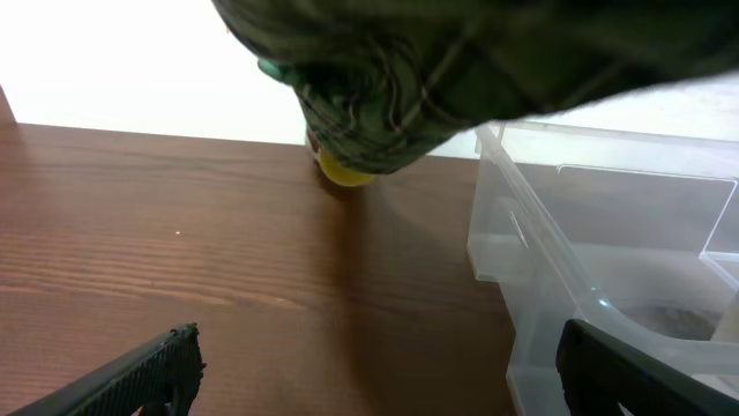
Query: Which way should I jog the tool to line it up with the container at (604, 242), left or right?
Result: Right.
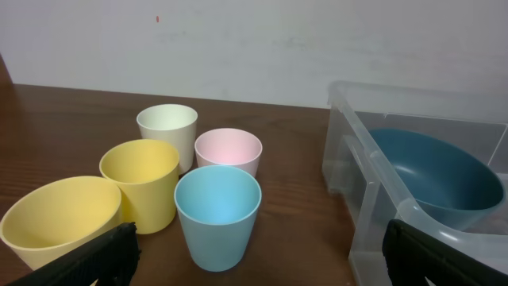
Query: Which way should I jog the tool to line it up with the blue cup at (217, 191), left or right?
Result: Left.
